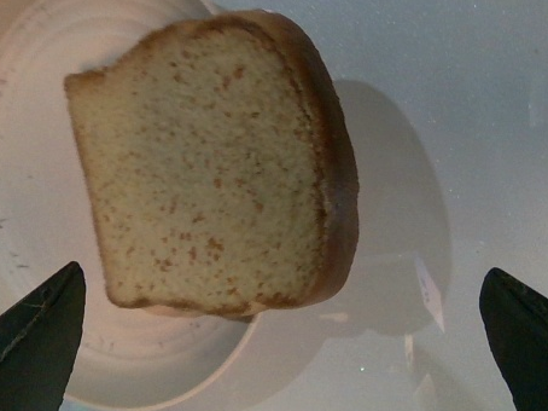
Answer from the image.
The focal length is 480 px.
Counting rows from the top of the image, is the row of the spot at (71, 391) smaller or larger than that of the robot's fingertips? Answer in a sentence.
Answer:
The row number is larger for the spot at (71, 391).
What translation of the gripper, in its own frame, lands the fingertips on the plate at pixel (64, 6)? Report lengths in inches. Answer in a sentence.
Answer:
Head 3.9 inches to the left, 0.8 inches up and 7.0 inches forward.
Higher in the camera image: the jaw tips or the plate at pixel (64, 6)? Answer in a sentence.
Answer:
In the camera image, the plate at pixel (64, 6) appears higher than the jaw tips.
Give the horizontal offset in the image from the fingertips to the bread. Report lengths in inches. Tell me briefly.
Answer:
0.7 inches to the left, more or less.
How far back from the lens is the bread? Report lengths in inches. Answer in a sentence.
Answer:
The bread sits about 6.6 inches away.
